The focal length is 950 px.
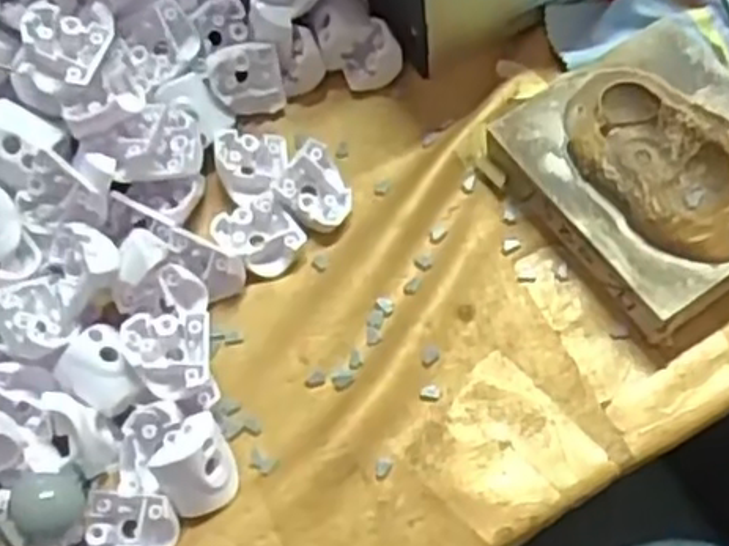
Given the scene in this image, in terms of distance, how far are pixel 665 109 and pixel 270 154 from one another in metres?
0.175

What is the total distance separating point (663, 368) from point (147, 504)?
20.8 centimetres

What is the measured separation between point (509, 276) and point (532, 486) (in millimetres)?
92

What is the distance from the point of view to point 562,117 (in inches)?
16.02

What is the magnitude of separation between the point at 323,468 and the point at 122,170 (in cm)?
15.1

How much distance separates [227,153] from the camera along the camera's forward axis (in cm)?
42.8

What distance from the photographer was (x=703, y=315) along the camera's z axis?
1.254ft

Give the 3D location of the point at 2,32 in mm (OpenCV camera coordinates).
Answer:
(-153, -102, 429)

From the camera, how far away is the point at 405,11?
42.4 centimetres

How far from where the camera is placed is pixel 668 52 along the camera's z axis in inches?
16.48

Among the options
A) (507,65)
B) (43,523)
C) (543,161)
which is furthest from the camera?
(507,65)

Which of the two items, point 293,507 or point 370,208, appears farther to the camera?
point 370,208

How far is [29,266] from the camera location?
15.93 inches

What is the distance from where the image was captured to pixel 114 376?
375mm

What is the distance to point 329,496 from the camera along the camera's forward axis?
0.366 metres

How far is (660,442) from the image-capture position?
36.5cm

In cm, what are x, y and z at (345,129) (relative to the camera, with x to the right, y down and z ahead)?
(-0.8, -6.7, 45.0)

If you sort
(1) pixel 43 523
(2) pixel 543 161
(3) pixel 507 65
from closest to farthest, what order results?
1. (1) pixel 43 523
2. (2) pixel 543 161
3. (3) pixel 507 65

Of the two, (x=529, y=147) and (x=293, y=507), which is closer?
(x=293, y=507)

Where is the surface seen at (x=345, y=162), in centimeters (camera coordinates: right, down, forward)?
(-0.8, -5.0, 43.9)

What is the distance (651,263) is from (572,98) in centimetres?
8.6

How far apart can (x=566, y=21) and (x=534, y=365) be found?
0.179 meters
